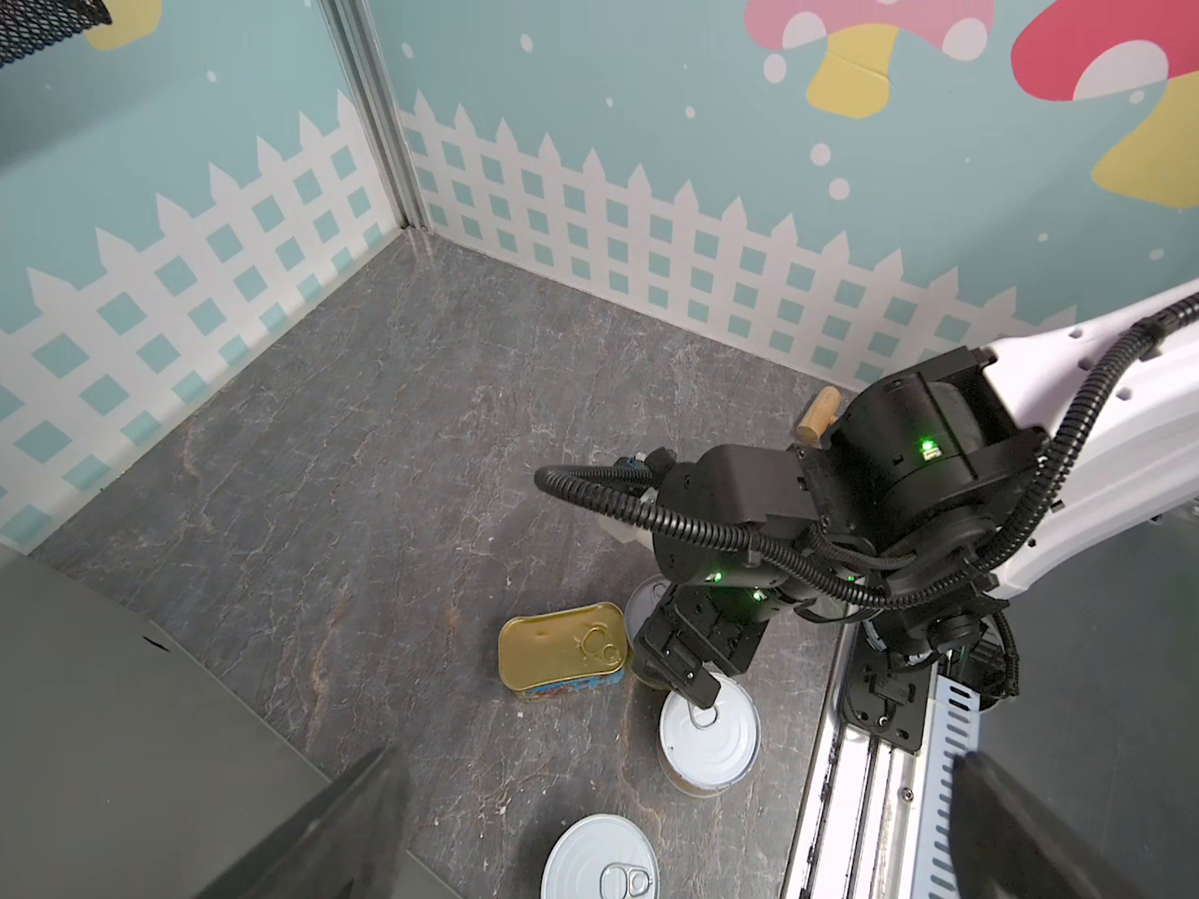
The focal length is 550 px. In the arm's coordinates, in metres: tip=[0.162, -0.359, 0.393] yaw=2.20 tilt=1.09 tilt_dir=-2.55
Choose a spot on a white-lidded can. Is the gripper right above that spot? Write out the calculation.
White-lidded can: pixel (602, 871)
Spot straight below the gripper: (636, 865)
Offset right in the image: about -0.021 m
Offset up in the image: about -0.003 m
Image right, in the arm's axes = (cos(yaw), sin(yaw)) = (cos(2.20), sin(2.20)) = (-0.589, 0.808)
Image up, in the arm's axes = (-sin(yaw), cos(yaw)) = (-0.808, -0.589)
Move = offset right * image right + offset up * image up = -0.021 * (-0.589, 0.808) + (-0.003) * (-0.808, -0.589) = (0.015, -0.015) m
Goal = tip + move = (0.162, -0.359) + (0.015, -0.015) = (0.177, -0.374) m
Length of the move = sqrt(0.015^2 + (-0.015)^2) = 0.021 m
Lined up (within 0.02 m)? 0.021 >= 0.02, so no
